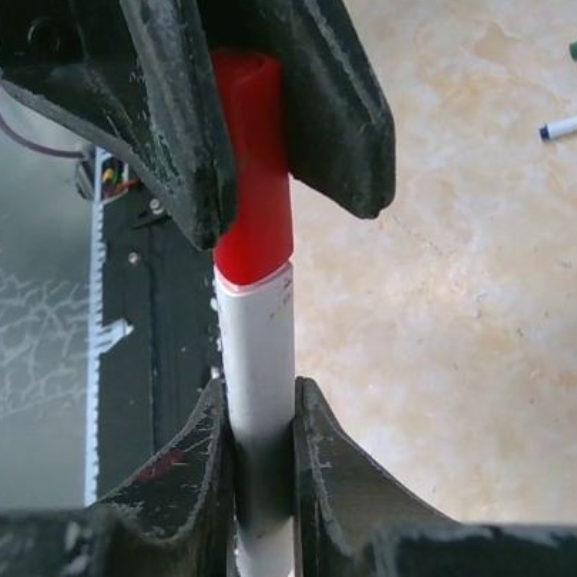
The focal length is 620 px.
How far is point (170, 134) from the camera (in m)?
0.065
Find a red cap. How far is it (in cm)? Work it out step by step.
Position in the image: (251, 252)
Endpoints: (252, 53), (253, 282)
Apparent size = √((253 - 252)² + (282 - 53)²) = 229 px
True size ≈ 3.2 cm
Depth = focal length × true size / apparent size = 620 × 3.2 / 229 = 8.7 cm
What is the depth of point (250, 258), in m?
0.089
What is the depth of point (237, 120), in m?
0.074
